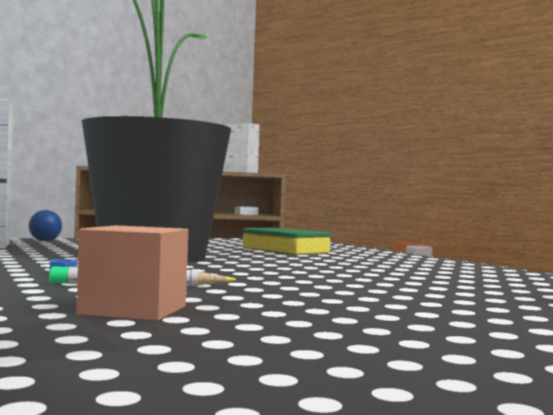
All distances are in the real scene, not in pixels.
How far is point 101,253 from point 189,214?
10.52 inches

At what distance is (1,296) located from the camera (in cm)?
37.6

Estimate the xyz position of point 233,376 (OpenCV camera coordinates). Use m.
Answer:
(-0.016, 0.061, 0.225)

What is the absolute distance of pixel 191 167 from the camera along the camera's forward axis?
1.907 feet

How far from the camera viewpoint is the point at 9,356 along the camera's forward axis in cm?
24.0

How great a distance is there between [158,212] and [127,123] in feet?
0.280

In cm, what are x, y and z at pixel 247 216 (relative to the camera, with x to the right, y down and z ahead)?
(-10.7, 3.5, 229.4)

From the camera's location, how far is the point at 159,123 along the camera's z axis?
0.561 metres

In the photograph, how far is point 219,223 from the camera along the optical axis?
2583 millimetres

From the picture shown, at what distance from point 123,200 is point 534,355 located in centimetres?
40.0

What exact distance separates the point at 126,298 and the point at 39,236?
49.4cm

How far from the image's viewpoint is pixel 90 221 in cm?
246.2

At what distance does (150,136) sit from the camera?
22.14 inches

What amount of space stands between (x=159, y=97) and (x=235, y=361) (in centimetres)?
43.3

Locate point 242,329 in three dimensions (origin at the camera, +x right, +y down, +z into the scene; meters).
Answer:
(-0.017, 0.059, 0.305)

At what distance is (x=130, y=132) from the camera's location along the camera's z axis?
0.562 meters

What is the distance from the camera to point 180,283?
353 millimetres
